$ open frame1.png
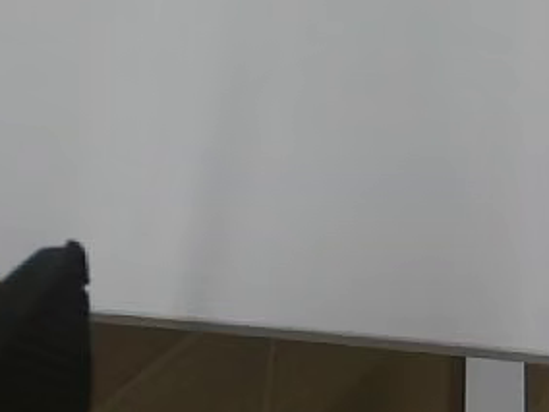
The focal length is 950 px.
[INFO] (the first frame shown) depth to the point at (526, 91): 353 mm
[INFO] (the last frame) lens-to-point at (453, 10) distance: 364 mm
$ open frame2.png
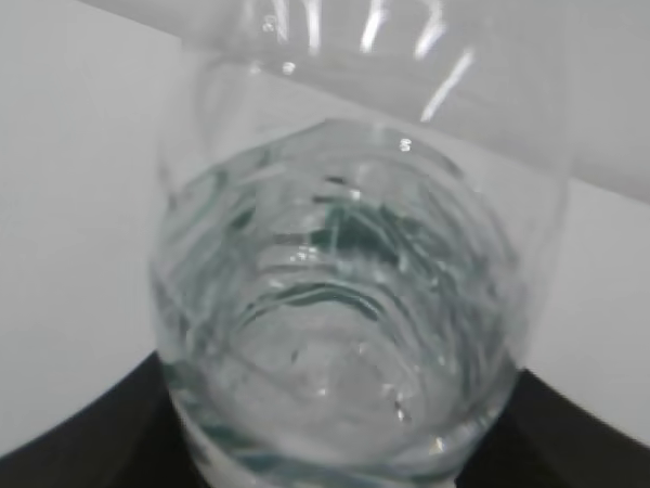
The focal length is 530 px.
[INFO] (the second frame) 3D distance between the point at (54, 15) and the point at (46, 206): 162 mm
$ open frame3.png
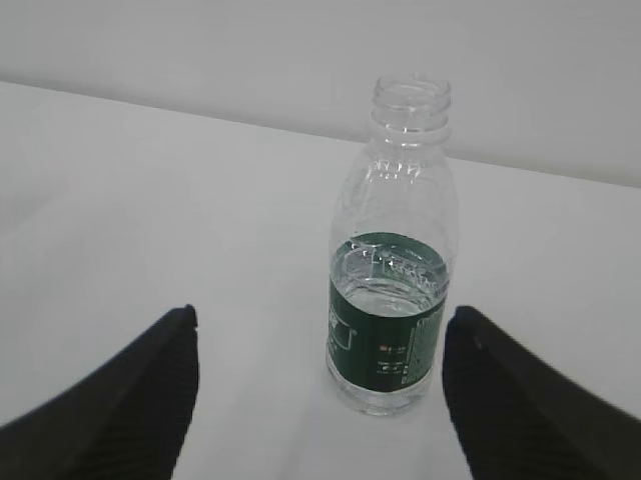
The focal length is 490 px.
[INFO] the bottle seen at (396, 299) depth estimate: 215 mm
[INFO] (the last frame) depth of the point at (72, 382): 283 mm
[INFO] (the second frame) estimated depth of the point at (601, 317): 242 mm
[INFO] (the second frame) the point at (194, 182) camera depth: 254 mm
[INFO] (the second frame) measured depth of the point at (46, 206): 246 mm
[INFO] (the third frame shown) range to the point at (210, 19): 530 mm
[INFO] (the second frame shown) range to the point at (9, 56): 306 mm
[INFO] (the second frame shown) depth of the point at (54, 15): 336 mm
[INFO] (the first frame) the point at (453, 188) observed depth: 342 mm
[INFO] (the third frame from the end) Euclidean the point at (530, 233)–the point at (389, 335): 62 mm
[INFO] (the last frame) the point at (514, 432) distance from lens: 83 mm
